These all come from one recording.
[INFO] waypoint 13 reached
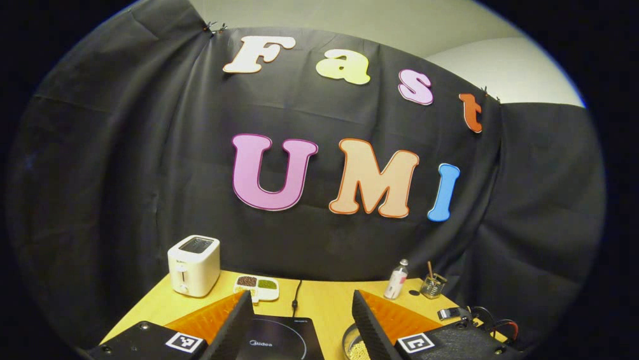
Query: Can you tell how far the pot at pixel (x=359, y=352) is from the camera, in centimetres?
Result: The pot at pixel (x=359, y=352) sits about 30.6 cm away.
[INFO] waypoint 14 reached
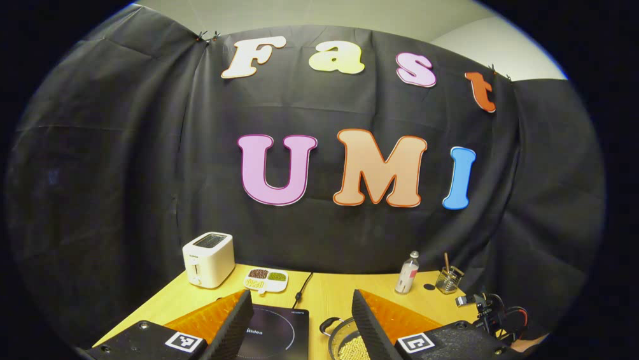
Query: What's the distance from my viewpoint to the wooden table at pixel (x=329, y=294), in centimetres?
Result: It's roughly 59.2 cm from the lens.
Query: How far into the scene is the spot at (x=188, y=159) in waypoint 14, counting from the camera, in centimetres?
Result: 75.0 cm, roughly.
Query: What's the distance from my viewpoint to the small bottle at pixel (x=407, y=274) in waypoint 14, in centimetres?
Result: 58.6 cm.
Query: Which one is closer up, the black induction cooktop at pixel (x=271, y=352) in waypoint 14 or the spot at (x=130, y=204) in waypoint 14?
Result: Pretty sure it's the black induction cooktop at pixel (x=271, y=352) in waypoint 14.
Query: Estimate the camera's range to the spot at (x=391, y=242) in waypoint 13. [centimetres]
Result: The depth is 79.1 cm.
